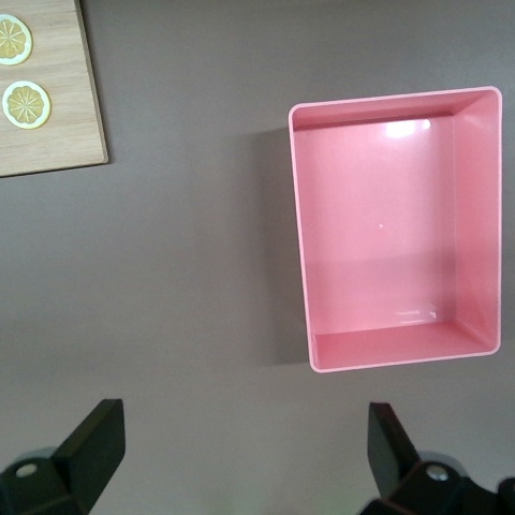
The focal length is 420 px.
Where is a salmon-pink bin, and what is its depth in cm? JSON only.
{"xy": [397, 174], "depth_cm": 57.2}
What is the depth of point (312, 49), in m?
0.54
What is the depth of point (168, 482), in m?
0.65
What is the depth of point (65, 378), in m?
0.62
